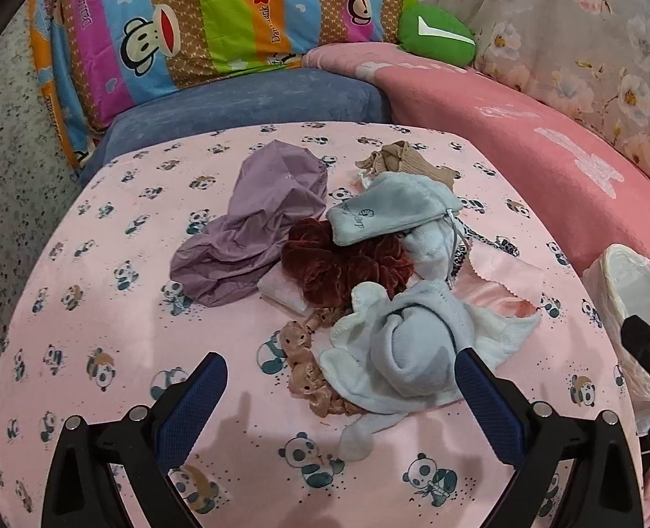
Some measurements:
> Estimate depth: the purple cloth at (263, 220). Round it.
7 inches
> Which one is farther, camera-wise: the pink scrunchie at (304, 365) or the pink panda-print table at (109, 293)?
the pink panda-print table
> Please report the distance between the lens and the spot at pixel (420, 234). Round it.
7 inches
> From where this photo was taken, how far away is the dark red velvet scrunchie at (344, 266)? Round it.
7 inches
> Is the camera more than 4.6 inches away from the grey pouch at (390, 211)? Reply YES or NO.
YES
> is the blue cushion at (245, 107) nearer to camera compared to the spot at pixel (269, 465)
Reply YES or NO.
NO
